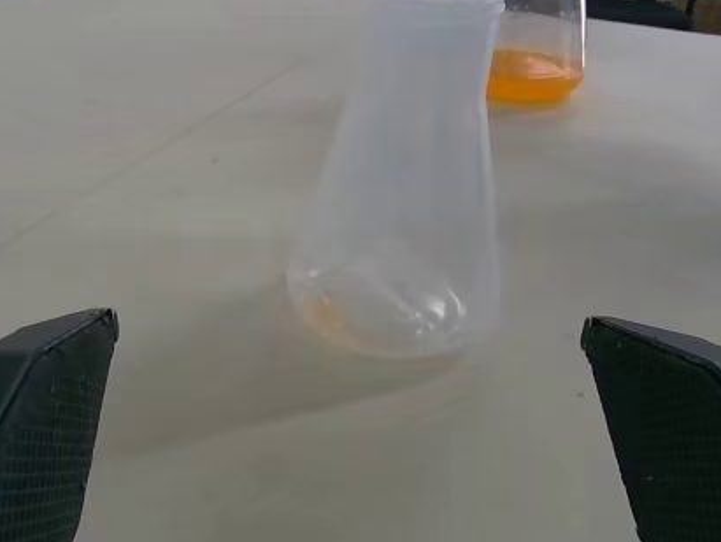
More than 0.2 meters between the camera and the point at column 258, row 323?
Yes
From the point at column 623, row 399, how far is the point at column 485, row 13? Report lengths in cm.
13.6 centimeters
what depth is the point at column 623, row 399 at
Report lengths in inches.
3.7 inches
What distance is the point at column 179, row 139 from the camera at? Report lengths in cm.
43.2 centimeters
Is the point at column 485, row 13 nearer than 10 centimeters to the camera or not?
No
